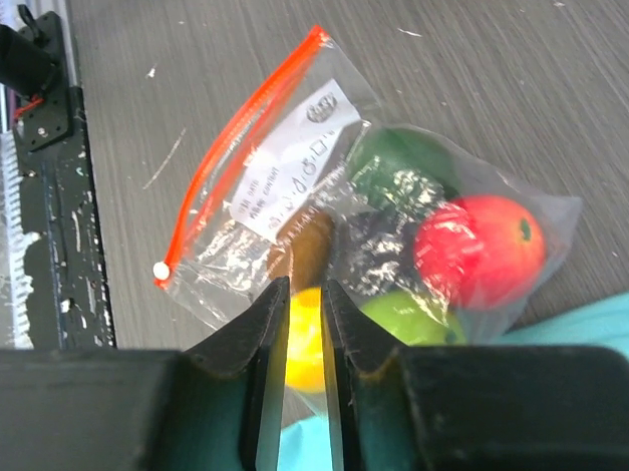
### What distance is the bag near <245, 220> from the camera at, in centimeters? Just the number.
31.8

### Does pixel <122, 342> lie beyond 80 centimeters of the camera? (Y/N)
N

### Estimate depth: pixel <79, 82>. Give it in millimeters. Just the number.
494

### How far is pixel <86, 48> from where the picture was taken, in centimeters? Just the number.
50.3

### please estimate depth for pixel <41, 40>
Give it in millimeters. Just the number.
516

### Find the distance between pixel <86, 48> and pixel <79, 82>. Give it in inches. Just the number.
1.9

